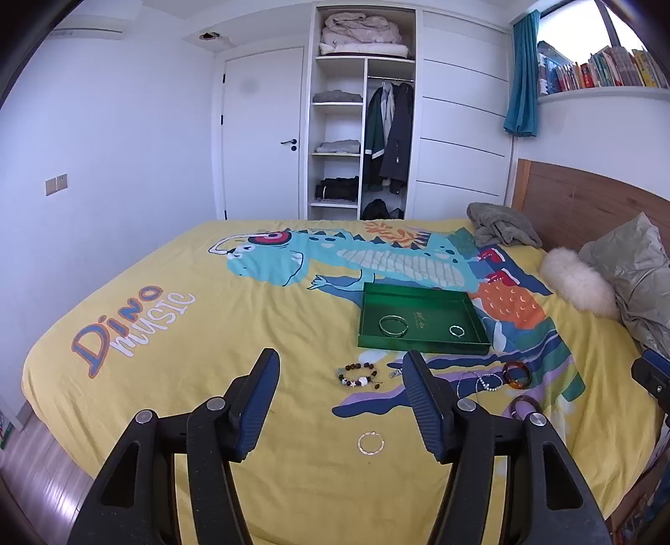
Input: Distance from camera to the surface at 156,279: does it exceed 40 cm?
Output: Yes.
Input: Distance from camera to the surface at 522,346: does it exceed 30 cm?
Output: Yes.
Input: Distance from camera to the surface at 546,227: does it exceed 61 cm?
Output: Yes.
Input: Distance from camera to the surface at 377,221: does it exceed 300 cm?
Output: No.
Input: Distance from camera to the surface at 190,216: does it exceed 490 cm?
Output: No.
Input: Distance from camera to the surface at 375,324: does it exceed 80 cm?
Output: No.
